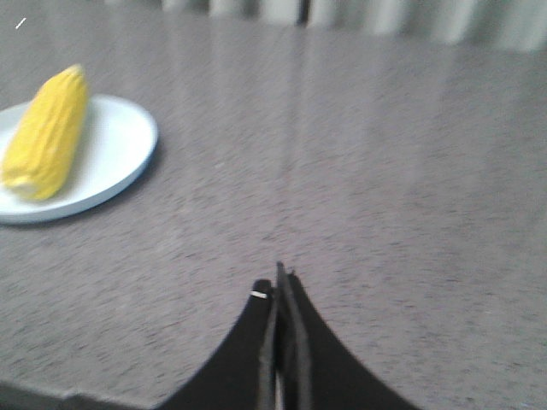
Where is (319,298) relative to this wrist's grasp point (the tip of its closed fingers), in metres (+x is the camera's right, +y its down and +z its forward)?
(0.032, 0.042, 0.186)

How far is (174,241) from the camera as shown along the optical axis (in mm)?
338

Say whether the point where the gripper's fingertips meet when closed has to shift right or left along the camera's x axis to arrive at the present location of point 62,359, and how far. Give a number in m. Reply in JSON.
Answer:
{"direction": "left", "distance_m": 0.131}

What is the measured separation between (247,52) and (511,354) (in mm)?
509

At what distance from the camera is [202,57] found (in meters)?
0.608

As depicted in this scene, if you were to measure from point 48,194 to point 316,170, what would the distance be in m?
0.242

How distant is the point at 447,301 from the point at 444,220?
0.088 m

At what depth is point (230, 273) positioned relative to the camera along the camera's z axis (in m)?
0.316

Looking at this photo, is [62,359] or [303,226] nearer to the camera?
[62,359]

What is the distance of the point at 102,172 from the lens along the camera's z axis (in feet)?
1.302

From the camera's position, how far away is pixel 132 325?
281mm

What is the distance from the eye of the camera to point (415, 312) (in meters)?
0.297

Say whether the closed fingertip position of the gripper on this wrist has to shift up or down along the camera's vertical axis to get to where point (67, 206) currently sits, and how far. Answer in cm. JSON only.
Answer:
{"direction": "up", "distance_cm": 2.3}

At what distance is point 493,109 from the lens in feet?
1.722

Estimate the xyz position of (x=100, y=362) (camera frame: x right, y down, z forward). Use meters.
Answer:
(-0.105, 0.103, 0.260)

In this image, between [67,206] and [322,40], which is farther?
[322,40]

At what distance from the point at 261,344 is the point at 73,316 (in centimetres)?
24.8

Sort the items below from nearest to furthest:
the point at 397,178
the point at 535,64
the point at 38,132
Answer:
the point at 38,132 < the point at 397,178 < the point at 535,64

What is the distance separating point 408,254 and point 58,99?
0.349 meters

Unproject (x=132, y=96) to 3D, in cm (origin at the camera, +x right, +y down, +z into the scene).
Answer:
(-16.8, -12.1, 51.5)

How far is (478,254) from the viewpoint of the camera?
1.119 ft

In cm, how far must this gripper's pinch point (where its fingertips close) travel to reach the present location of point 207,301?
19.1

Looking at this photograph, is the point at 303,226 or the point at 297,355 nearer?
the point at 297,355

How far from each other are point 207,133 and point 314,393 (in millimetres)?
414

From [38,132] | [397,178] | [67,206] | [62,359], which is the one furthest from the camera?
[397,178]

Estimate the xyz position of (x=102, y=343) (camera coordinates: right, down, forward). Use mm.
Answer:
(-107, 95, 270)

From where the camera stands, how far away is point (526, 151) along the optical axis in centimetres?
45.9
